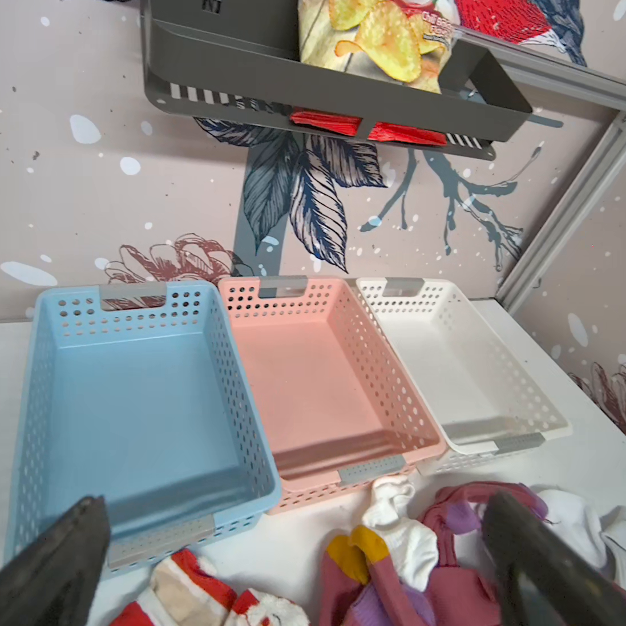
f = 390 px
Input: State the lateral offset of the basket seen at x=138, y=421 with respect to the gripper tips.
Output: Left 0.18 m
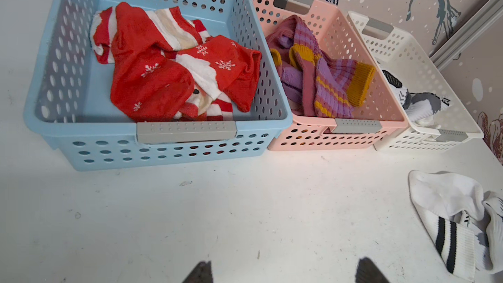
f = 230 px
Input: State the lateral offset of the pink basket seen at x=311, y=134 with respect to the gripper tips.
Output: Right 0.04 m
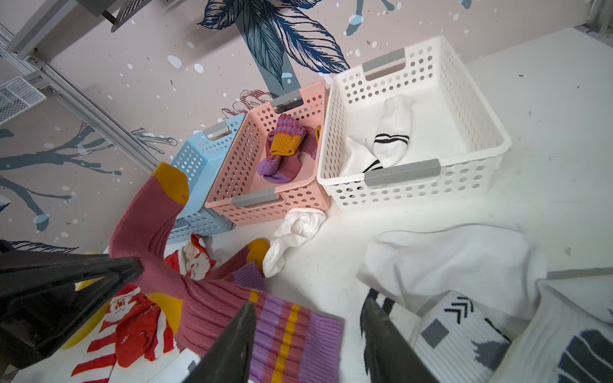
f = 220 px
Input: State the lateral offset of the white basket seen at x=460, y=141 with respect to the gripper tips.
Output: Right 0.23 m
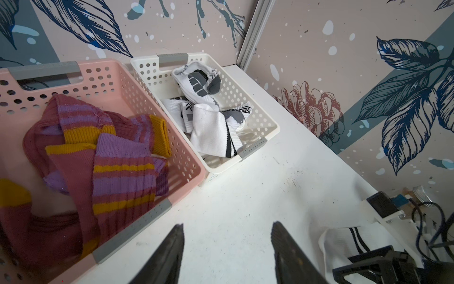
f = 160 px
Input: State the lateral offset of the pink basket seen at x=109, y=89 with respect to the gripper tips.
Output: Left 0.25 m
